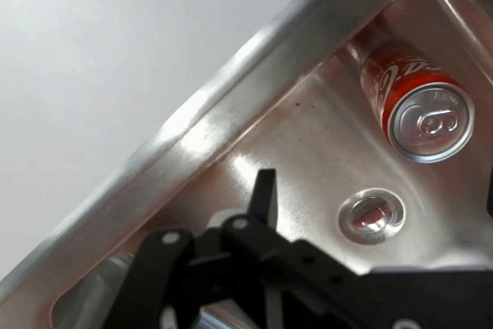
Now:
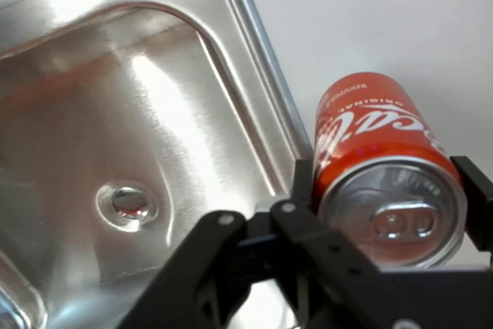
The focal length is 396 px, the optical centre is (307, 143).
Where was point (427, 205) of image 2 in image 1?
moved
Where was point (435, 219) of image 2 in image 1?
moved
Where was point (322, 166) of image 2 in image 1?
moved
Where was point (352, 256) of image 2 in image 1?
on the gripper
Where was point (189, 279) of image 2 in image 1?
on the gripper
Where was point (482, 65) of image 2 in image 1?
out of view
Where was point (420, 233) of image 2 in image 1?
moved
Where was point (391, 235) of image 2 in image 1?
moved
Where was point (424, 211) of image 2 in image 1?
moved
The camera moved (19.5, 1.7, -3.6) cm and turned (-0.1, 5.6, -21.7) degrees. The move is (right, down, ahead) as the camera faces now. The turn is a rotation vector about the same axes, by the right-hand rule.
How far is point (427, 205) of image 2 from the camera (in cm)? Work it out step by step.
Match in image 1: it moved, so can't triangulate
Depth by eye ≈ 13.7 cm
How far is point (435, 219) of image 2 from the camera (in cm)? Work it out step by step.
Match in image 1: it moved, so can't triangulate
Depth by eye ≈ 13.9 cm
